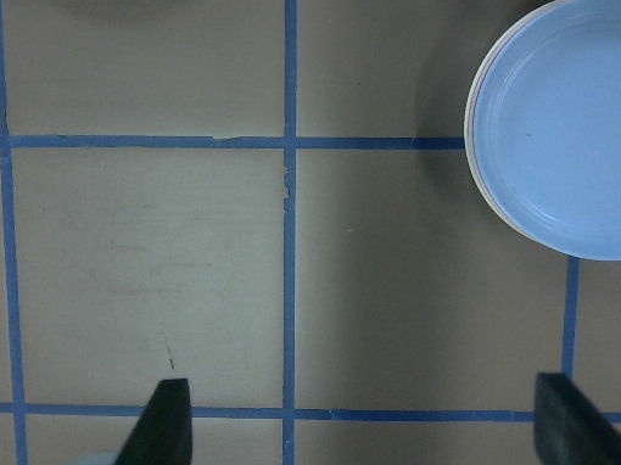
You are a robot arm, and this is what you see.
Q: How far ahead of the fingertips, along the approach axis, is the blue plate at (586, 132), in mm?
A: 305 mm
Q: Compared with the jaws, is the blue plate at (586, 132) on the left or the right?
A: right
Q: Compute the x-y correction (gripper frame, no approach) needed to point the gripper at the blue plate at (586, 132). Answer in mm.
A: right: 208 mm, up: 69 mm
